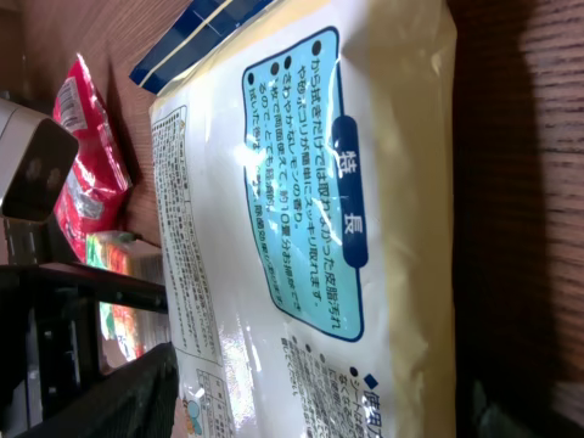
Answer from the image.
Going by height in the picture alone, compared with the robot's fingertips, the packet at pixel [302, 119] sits higher.
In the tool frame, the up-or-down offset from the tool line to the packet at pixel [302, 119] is 5.7 centimeters up.
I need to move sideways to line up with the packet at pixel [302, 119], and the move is 0.1 centimeters to the left.
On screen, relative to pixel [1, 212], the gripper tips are lower.
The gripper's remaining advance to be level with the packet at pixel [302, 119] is 0.6 centimeters.
